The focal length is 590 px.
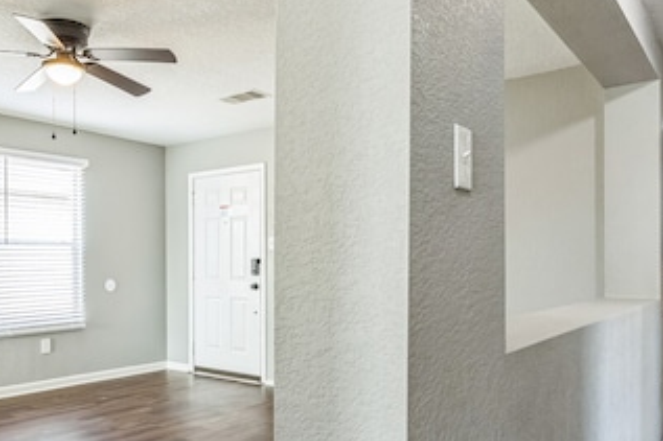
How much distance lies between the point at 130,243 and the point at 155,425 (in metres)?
2.61

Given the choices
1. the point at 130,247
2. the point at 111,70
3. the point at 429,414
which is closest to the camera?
the point at 429,414

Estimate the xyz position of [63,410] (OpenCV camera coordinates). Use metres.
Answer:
(-2.18, 1.54, 4.46)

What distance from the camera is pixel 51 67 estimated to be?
318 centimetres

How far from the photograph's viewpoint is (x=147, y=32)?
3.47 meters

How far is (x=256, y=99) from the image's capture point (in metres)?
4.93

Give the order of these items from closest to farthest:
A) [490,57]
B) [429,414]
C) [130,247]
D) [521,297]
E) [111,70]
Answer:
[429,414] < [490,57] < [111,70] < [521,297] < [130,247]

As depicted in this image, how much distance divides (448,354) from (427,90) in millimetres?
477

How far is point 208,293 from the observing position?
626cm

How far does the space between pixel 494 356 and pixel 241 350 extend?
193 inches

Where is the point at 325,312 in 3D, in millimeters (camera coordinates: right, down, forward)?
(-16, 166, 1051)

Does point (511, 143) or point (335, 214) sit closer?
point (335, 214)

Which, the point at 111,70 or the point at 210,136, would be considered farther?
the point at 210,136

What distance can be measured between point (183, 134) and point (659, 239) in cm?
431

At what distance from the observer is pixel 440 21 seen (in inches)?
44.6

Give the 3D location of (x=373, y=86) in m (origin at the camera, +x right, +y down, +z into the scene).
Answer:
(0.06, -0.22, 1.03)

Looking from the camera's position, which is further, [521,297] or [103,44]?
[521,297]

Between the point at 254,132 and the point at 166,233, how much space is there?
1.62 m

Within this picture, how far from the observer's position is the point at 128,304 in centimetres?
615

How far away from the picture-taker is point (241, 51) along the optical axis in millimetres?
3815

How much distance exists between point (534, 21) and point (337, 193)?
2930 millimetres

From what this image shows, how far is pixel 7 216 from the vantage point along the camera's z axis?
506 centimetres

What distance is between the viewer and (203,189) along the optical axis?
637cm
